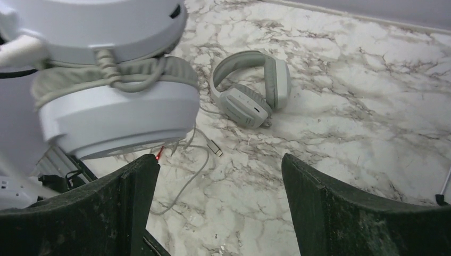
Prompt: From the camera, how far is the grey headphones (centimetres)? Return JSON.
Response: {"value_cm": 48.1}

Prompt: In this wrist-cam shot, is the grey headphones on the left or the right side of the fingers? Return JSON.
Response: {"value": "right"}

